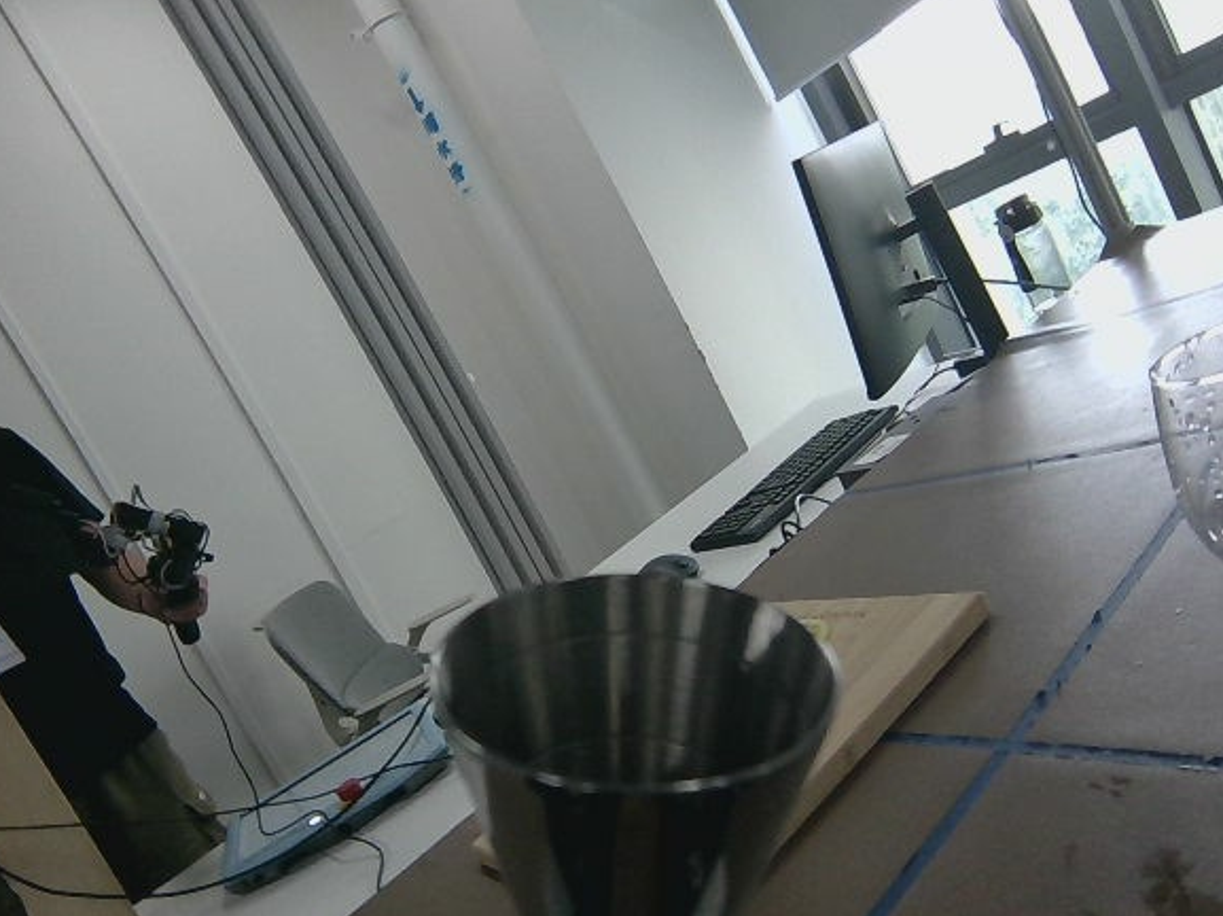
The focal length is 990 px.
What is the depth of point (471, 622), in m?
0.198
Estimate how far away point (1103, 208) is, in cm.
144.7
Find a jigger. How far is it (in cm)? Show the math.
Pixel: (603, 813)
Edges: (461, 770), (806, 770)
Apparent span = 806 - 461 = 345 px
Physical span ≈ 5.9 cm
Depth = focal length * physical span / apparent span = 990 * 5.9 / 345 = 16.9 cm
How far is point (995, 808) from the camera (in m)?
0.505
